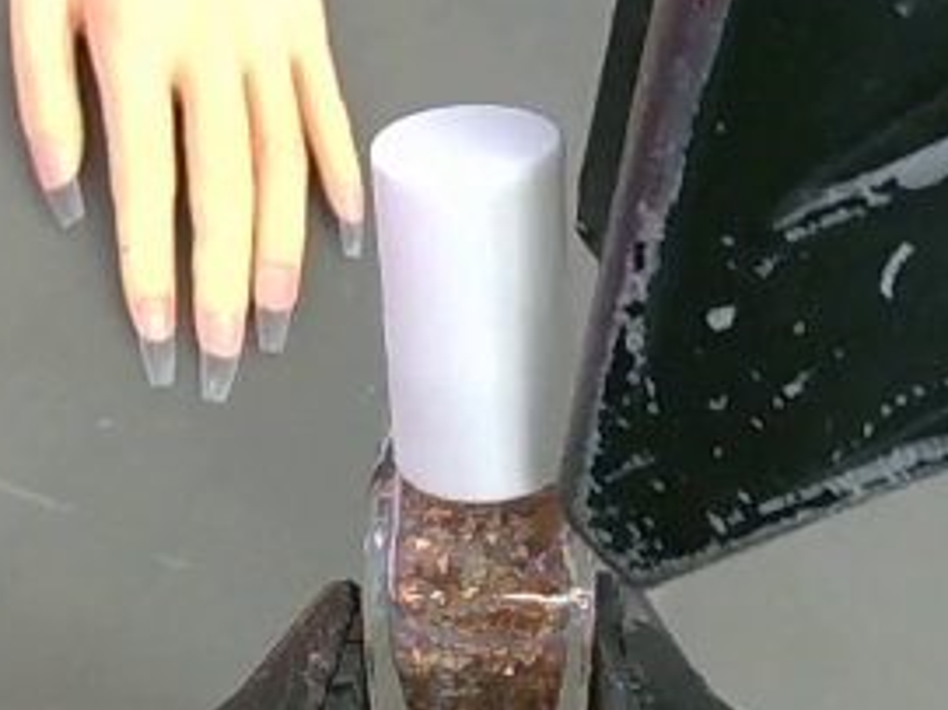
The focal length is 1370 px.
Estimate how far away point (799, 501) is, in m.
0.105
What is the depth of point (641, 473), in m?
0.105
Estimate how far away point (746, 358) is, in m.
0.098
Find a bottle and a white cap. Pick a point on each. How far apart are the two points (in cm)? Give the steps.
Bottle: at (477, 568), depth ~ 11.5 cm
White cap: at (470, 176), depth ~ 10.0 cm
Offset in the image plane ~ 3.0 cm
Depth offset = 11.5 - 10.0 = 1.5 cm
Straight-line distance = sqrt(offset in the image plane**2 + depth offset**2) = sqrt(3.0**2 + 1.5**2) = 3.4 cm
